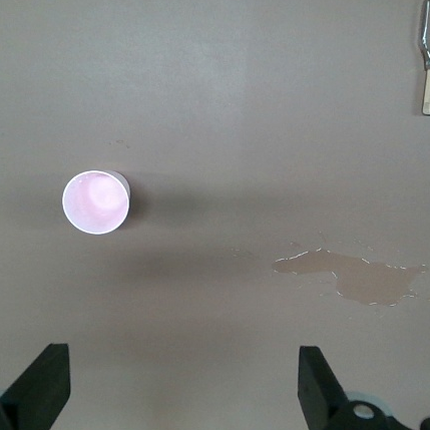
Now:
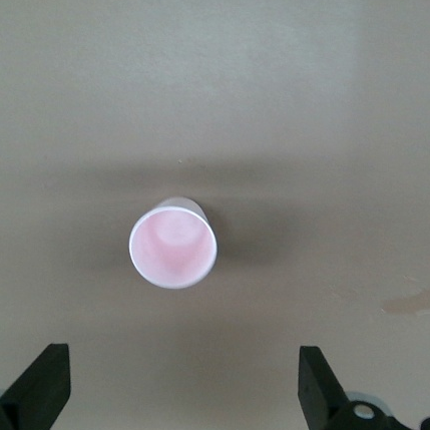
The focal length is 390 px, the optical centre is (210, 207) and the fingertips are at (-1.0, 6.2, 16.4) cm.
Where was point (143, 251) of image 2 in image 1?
[75, 206]
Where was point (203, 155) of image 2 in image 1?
[129, 138]
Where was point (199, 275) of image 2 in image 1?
[118, 225]
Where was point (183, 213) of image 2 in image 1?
[107, 177]
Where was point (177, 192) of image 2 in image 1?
[109, 167]
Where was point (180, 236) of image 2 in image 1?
[106, 197]
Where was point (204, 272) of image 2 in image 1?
[119, 221]
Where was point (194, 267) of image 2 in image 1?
[115, 220]
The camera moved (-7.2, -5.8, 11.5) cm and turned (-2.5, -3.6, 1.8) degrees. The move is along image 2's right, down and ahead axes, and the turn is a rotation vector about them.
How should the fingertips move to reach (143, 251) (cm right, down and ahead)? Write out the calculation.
In image 1: (75, 206)
Lens distortion: small
Corrected for the turn = (75, 206) rotated by (2.5, 3.6, -1.8) degrees = (102, 193)
Shift in y = 193 − 251 = -58 px
Pixels from centre = 193 − 207 = -14 px
Depth = (focal length × move down − pixels from centre × move ahead) / shift = (390 × (-5.8) − (-14) × 11.5) / (-58) = (-2262 − (-161)) / (-58) = -2101 / (-58) = 36.2 cm
Right of the camera = (x − centre x) × depth / focal length = (143 − 210) × 36.2 / 390 = -6.2 cm
Down from the camera = (y − centre y) × depth / focal length = (251 − 207) × 36.2 / 390 = 4.1 cm
Offset = (right, down, depth) − fingertips = (-6.2, 4.1, 36.2) − (-1.0, 6.2, 16.4) = (-5.2, -2.1, 19.8) cm
Between the fingers? no
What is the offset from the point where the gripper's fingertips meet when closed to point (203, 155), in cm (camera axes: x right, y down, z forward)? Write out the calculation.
In image 1: (129, 138)
Lens distortion: small
Corrected for the turn = (129, 138) rotated by (2.5, 3.6, -1.8) degrees = (151, 123)
Shift in x = 151 − 203 = -52 px
Pixels from centre = 151 − 210 = -59 px
Depth = (focal length × move right − pixels from centre × move ahead) / shift = (390 × (-7.2) − (-59) × 11.5) / (-52) = (-2808 − (-678.5)) / (-52) = -2129.5 / (-52) = 41.0 cm
Right of the camera = (x − centre x) × depth / focal length = (203 − 210) × 41.0 / 390 = -0.7 cm
Down from the camera = (y − centre y) × depth / focal length = (155 − 207) × 41.0 / 390 = -5.5 cm
Offset = (right, down, depth) − fingertips = (-0.7, -5.5, 41.0) − (-1.0, 6.2, 16.4) = (0.3, -11.7, 24.6) cm
Between the fingers? no
